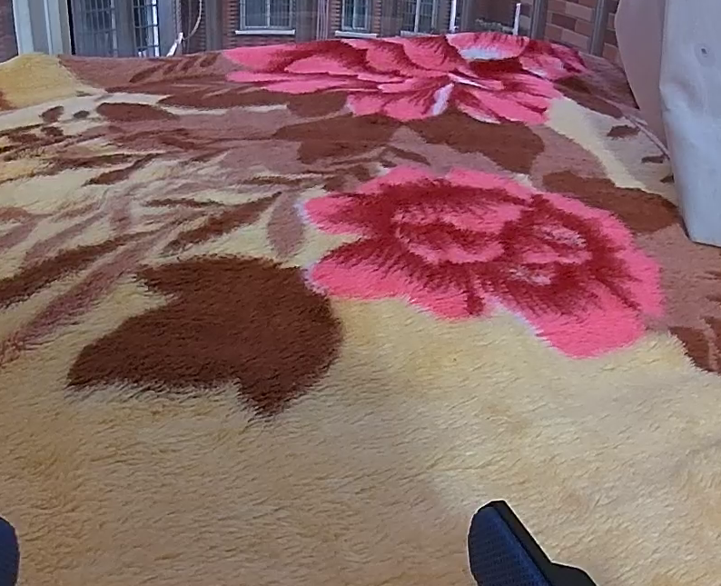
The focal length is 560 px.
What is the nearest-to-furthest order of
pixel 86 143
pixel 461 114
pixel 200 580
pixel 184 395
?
pixel 200 580 → pixel 184 395 → pixel 86 143 → pixel 461 114

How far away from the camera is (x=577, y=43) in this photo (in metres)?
0.725

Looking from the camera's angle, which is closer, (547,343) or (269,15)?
(547,343)

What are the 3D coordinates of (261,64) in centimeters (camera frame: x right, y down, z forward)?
(-9.0, -23.2, 52.3)

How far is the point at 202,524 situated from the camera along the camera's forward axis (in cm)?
13.5

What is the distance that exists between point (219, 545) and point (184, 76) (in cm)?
47.0

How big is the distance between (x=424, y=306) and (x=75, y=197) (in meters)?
0.198

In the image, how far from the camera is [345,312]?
225mm

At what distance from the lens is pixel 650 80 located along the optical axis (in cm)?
38.7

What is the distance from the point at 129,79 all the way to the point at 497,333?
1.452ft

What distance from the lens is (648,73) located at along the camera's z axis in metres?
0.386

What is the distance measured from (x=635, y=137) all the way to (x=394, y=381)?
0.439 meters

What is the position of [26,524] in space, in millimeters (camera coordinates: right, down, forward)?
(-91, 63, 124)

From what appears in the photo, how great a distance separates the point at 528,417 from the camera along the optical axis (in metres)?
0.186

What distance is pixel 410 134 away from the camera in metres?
0.408

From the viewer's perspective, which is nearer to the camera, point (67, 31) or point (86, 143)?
point (86, 143)

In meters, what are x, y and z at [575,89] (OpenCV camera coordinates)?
(0.245, -0.226, 0.560)

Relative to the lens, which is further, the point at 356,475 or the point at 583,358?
the point at 583,358

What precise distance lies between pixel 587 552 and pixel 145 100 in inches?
17.62

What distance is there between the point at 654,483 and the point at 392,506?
0.089m

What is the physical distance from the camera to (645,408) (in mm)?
198

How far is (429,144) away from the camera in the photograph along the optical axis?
1.303 ft

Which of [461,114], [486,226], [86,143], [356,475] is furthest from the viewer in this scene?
[461,114]
